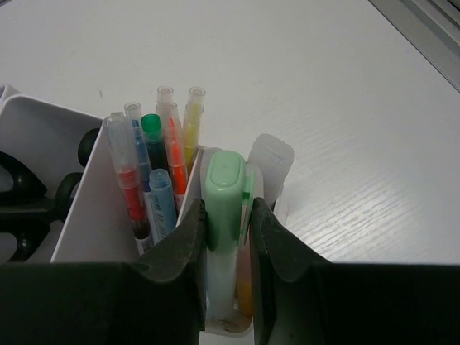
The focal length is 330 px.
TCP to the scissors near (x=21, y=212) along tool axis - 0.9 centimetres
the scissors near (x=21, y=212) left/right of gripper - Left
